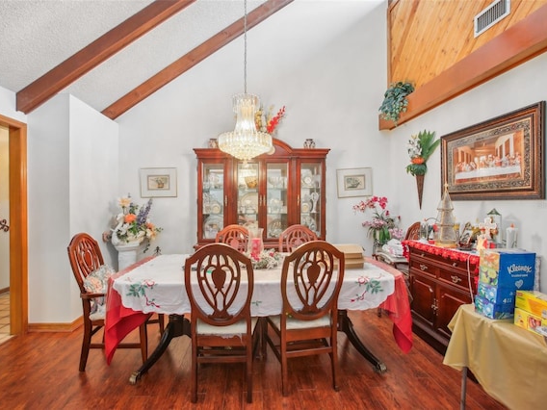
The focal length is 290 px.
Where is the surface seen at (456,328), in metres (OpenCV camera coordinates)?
(1.05, 0.71, 1.71)

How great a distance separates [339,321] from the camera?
7.95 feet

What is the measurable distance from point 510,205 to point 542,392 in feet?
4.79

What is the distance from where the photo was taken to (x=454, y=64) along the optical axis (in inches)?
106

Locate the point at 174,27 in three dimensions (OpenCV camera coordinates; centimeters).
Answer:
(-107, -192, 311)

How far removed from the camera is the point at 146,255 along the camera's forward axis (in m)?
4.06

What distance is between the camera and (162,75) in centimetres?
379

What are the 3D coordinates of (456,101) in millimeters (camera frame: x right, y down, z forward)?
(1750, -989, 2851)

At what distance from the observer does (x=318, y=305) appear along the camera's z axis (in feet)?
6.59

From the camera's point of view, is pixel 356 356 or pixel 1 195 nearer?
pixel 356 356

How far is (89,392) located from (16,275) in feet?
5.28

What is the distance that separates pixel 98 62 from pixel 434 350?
394 centimetres

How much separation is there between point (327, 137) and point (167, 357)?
3.31 meters

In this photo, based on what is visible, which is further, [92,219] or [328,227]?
[328,227]

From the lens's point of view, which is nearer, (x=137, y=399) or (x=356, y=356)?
(x=137, y=399)

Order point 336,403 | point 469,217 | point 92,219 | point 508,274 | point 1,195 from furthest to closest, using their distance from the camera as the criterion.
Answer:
point 1,195, point 92,219, point 469,217, point 336,403, point 508,274

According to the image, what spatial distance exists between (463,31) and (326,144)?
191cm

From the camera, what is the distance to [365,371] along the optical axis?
2.24m

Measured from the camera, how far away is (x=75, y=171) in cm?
295

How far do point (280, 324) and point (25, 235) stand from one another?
8.81 ft

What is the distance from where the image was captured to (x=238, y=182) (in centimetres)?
382

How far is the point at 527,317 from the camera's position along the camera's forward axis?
145cm

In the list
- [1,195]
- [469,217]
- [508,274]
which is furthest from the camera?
[1,195]
